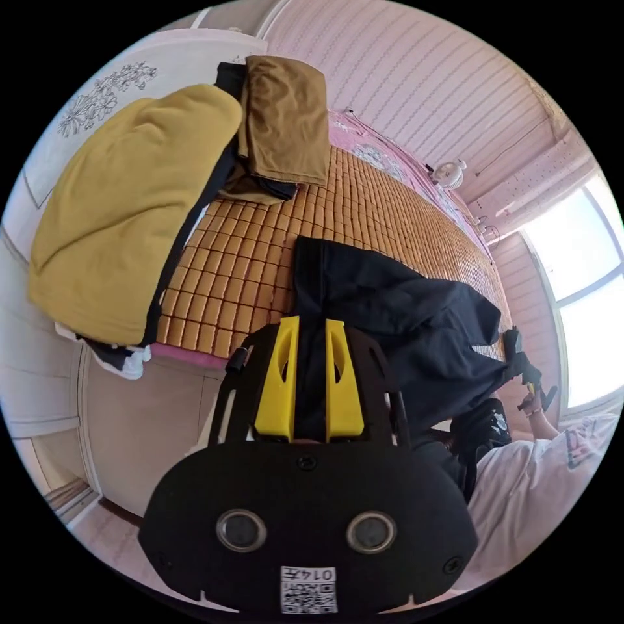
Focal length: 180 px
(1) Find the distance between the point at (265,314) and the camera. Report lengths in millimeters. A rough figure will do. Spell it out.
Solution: two hundred fifty-nine millimetres
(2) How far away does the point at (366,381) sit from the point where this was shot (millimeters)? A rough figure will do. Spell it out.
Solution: seventy-eight millimetres
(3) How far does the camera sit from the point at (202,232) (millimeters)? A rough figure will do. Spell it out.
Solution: two hundred fifty-seven millimetres
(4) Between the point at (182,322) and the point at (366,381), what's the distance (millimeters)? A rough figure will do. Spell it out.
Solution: two hundred forty-six millimetres
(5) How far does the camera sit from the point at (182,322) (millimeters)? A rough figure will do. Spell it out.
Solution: two hundred fourteen millimetres
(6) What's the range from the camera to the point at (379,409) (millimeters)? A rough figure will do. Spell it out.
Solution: sixty-six millimetres
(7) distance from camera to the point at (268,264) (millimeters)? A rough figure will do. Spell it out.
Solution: two hundred eighty-three millimetres
